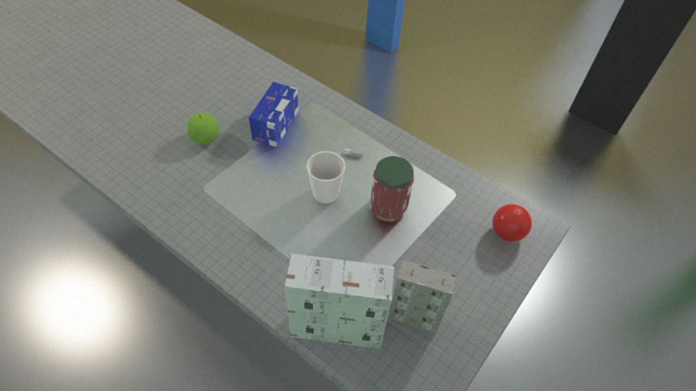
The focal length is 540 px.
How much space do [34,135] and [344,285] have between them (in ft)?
2.98

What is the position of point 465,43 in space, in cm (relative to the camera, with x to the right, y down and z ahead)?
(55.3, -71.8, 255.8)

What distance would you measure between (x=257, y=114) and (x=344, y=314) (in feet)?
1.83

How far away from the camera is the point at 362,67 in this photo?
242.5 centimetres

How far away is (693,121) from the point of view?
2299 mm

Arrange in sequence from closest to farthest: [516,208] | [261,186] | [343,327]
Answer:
[343,327] < [516,208] < [261,186]

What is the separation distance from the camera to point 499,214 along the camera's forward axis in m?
1.14

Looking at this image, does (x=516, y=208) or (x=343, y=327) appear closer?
(x=343, y=327)

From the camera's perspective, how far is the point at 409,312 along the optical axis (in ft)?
3.29

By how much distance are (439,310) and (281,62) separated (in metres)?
0.85

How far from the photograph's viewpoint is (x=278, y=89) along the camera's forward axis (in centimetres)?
131.3

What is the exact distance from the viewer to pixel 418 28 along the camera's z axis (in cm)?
261.0

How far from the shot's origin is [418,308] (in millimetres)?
980

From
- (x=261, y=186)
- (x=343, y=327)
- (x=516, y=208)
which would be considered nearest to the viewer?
(x=343, y=327)

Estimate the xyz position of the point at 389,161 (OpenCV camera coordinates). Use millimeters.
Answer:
(84, -70, 1119)

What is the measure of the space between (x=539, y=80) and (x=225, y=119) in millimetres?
1605

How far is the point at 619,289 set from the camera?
181.1 centimetres

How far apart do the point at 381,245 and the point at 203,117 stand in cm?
51.2

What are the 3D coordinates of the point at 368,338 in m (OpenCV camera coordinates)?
(0.036, 0.259, 0.983)

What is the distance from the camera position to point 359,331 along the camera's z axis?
96.2cm

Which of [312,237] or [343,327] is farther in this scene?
[312,237]

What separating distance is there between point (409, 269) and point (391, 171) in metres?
0.25
